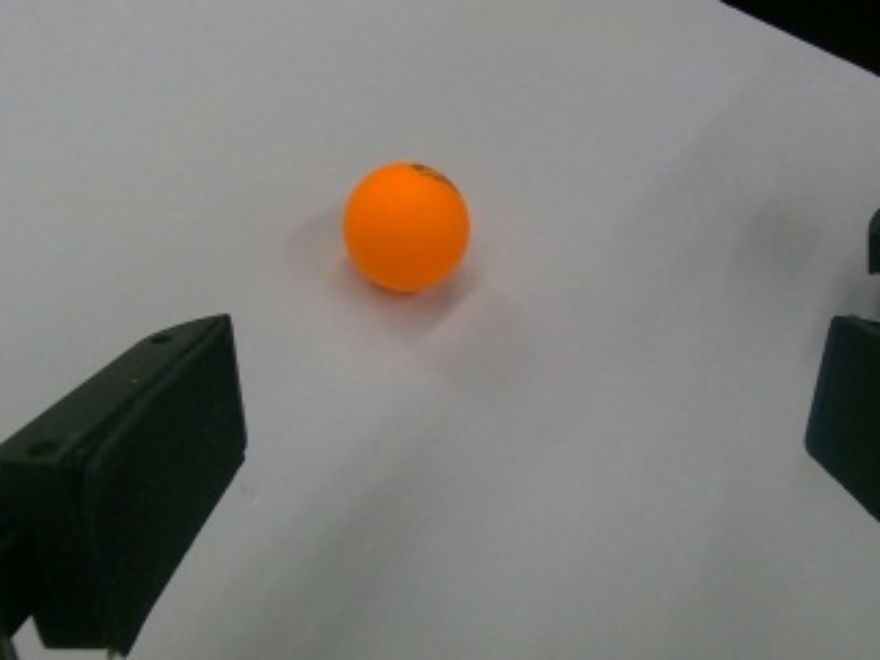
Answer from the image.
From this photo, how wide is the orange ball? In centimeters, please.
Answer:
About 3.8 cm.
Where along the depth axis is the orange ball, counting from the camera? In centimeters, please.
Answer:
About 17.7 cm.
